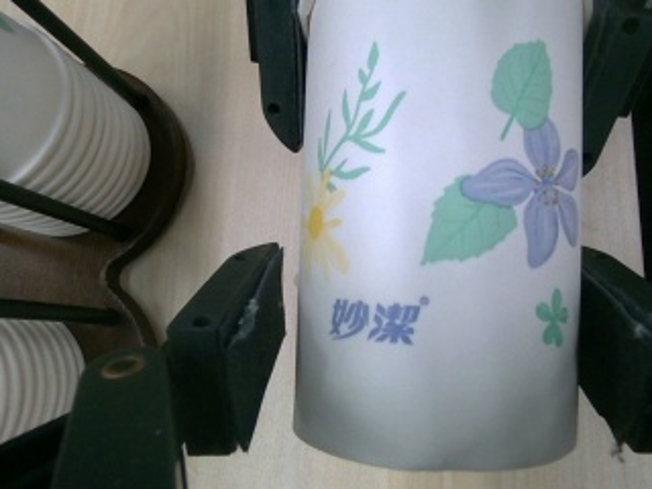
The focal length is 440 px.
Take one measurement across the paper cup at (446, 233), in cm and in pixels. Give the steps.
True size: about 4.4 cm
Opposite edges: (302, 230), (577, 237)
Size in pixels = sqrt((577 - 302)^2 + (237 - 230)^2) = 275 px
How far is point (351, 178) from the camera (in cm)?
6.1
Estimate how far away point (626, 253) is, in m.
0.194
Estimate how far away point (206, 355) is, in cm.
6.5
